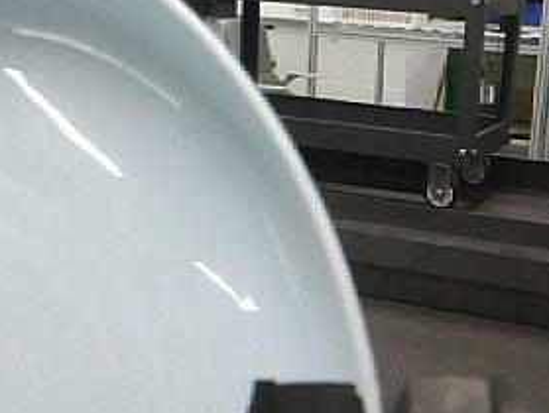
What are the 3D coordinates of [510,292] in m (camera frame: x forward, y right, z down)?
(1.091, 0.268, 0.098)

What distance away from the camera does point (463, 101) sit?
5.789 ft

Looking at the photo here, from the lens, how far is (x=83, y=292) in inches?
6.64

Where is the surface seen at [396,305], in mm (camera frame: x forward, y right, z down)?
(1148, 144, 118)

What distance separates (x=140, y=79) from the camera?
165 mm

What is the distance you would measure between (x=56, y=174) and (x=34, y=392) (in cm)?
3.7

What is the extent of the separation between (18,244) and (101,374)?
0.088ft

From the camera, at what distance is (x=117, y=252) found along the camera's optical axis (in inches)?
6.61

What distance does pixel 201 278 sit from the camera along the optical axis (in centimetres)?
16.3

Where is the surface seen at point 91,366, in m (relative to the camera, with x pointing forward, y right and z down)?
(0.167, -0.030, 0.027)

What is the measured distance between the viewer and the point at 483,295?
43.63 inches

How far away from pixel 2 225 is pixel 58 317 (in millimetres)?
20

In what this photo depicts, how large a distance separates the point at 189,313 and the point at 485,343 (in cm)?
91.8

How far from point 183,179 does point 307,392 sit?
0.065 metres

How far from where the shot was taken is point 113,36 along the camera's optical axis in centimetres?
16.4

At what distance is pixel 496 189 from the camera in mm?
1956

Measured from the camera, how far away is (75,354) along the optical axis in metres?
0.168

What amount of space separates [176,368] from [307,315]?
2.6 centimetres
